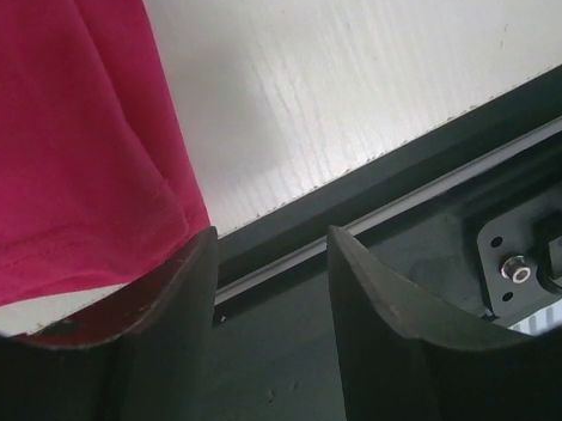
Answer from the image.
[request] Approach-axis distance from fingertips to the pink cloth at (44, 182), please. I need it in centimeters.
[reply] about 1.1 cm
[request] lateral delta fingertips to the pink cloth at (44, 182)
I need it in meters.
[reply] left: 0.071 m
